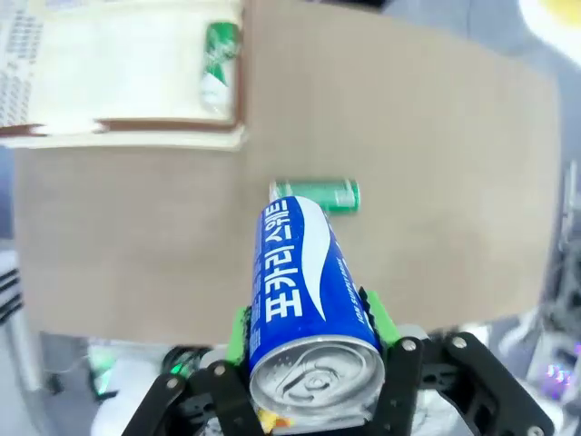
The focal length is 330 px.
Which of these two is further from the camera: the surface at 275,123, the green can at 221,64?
The surface at 275,123.
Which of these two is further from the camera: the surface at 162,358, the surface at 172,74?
The surface at 162,358.
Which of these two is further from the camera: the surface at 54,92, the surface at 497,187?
The surface at 497,187.
